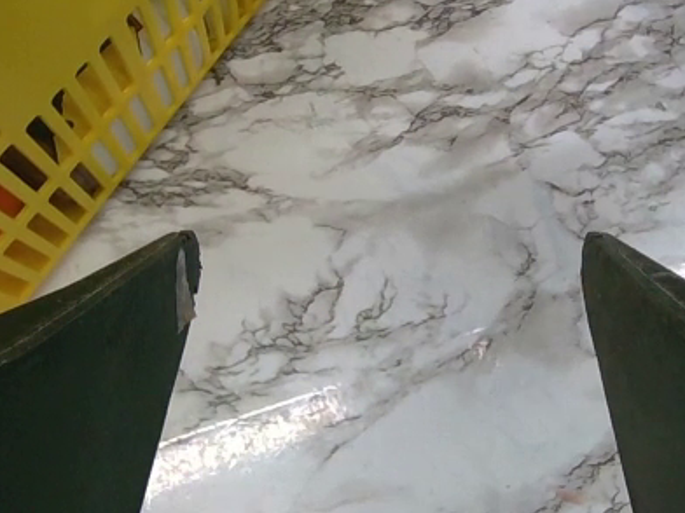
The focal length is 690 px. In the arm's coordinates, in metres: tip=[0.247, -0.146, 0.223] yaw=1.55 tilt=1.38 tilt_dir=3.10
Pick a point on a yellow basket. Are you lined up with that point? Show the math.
Yellow basket: pixel (25, 60)
Going straight down, the gripper lands at: (373, 413)
Gap right in the image ~ -0.130 m
Gap up in the image ~ 0.097 m
Image right, in the arm's axes = (cos(yaw), sin(yaw)) = (cos(1.55), sin(1.55)) = (0.021, 1.000)
Image up, in the arm's axes = (-sin(yaw), cos(yaw)) = (-1.000, 0.021)
Move = gap right * image right + gap up * image up = -0.130 * (0.021, 1.000) + 0.097 * (-1.000, 0.021) = (-0.100, -0.128) m
Target = tip + move = (0.247, -0.146) + (-0.100, -0.128) = (0.147, -0.274) m
Distance to move = sqrt((-0.100)**2 + (-0.128)**2) = 0.162 m
Lined up (within 0.02 m)? 0.162 >= 0.02, so no
